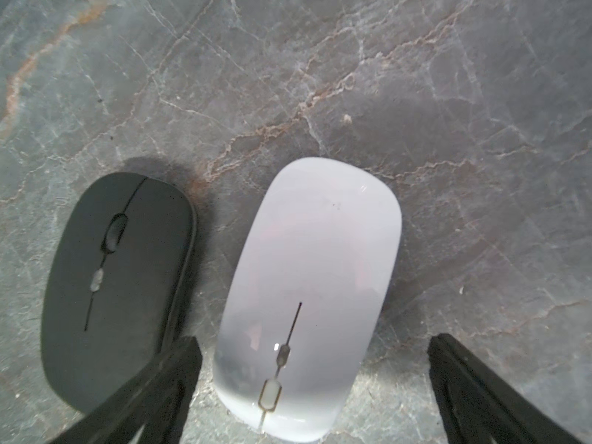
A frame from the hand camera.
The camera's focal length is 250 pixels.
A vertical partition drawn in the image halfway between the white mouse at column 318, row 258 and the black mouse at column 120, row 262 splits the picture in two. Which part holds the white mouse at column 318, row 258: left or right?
Right
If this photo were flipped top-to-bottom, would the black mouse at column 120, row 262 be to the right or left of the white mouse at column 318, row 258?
Left
